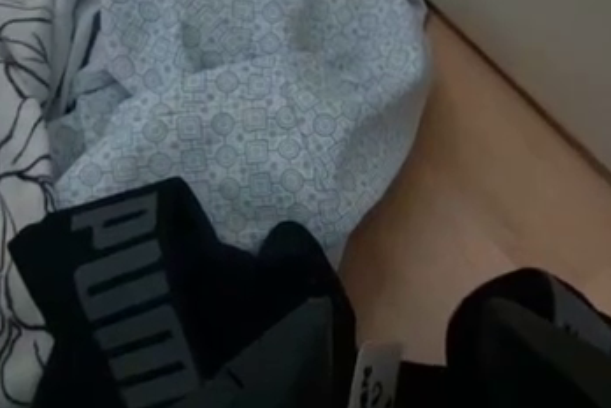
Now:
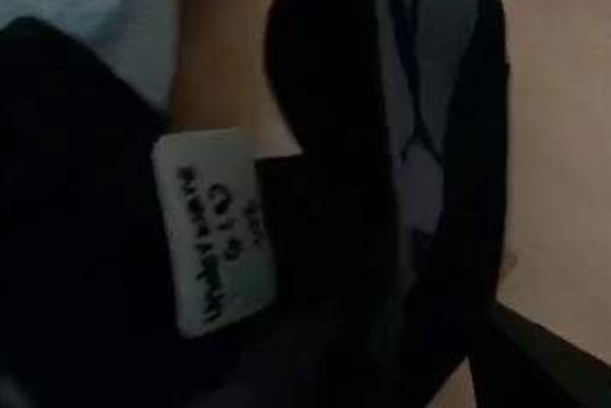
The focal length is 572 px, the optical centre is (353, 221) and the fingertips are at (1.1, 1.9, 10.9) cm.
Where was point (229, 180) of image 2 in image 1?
[384, 379]
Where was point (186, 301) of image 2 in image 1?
out of view
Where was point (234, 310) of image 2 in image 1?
out of view
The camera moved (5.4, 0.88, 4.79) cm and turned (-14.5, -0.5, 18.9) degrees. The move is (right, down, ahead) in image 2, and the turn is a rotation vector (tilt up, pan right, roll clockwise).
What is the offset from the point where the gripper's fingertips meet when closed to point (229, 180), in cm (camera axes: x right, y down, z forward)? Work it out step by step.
In image 1: (384, 379)
Lens distortion: small
With the camera's turn undone = (384, 379) rotated by (14.5, 0.5, -18.9) degrees = (412, 214)
Disparity in x = 412 - 229 = 183 px
Pixels from centre = 412 - 353 = 59 px
Depth = (focal length * move right - pixels from centre * move ahead) / disparity = (572 * 5.4 - 59 * 4.79) / 183 = (3088.8 - 282.61) / 183 = 2806.19 / 183 = 15.3 cm
Right of the camera = (x - centre x) * depth / focal length = (229 - 353) * 15.3 / 572 = -3.3 cm
Down from the camera = (y - centre y) * depth / focal length = (180 - 221) * 15.3 / 572 = -1.1 cm
From the fingertips = (right, down, depth) - fingertips = (-3.3, -1.1, 15.3) - (1.1, 1.9, 10.9) = (-4.4, -3.0, 4.4) cm
Would the fingertips close on that exact spot? no
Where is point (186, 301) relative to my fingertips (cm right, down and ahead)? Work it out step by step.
In image 1: out of view, so can't triangulate
Estimated depth ≈ 13.7 cm
Right of the camera = (x - centre x) * depth / focal length = (186 - 353) * 13.7 / 572 = -4.0 cm
Down from the camera = (y - centre y) * depth / focal length = (301 - 221) * 13.7 / 572 = 1.9 cm
From the fingertips = (right, down, depth) - fingertips = (-4.0, 1.9, 13.7) - (1.1, 1.9, 10.9) = (-5.1, 0.0, 2.8) cm
Would the fingertips close on that exact spot? no
